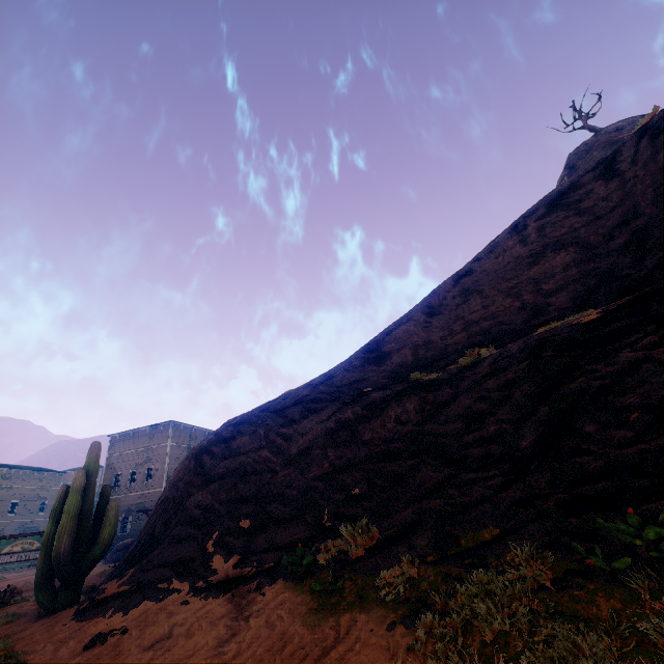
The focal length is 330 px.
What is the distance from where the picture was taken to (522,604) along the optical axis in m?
3.37

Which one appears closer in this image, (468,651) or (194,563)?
(468,651)

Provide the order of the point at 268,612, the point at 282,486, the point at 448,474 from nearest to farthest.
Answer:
the point at 268,612 < the point at 448,474 < the point at 282,486

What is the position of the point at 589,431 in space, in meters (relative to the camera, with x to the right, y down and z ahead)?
(4.03, 1.55, 5.19)

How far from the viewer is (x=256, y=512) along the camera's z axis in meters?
8.62

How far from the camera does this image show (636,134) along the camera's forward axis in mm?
11602

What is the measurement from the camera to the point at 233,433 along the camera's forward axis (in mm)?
13016

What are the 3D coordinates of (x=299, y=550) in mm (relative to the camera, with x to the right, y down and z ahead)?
(-610, 4078, 6199)

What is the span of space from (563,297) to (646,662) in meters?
9.95

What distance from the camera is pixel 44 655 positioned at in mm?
5523

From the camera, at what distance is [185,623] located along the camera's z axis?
213 inches

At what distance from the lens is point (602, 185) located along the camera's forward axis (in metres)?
11.7

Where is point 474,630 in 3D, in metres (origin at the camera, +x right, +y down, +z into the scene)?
(1.45, 3.03, 3.37)

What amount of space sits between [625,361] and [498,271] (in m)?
8.10

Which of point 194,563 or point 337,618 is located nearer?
point 337,618

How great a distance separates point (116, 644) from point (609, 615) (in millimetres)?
6867

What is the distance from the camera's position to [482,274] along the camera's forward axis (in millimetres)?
13664

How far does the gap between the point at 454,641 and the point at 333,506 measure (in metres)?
4.57

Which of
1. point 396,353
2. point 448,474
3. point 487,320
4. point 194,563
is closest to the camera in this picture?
point 448,474

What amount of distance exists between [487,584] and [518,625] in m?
0.77

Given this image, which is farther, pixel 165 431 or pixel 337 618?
pixel 165 431

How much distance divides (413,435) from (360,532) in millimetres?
3052

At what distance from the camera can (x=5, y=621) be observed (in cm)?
813
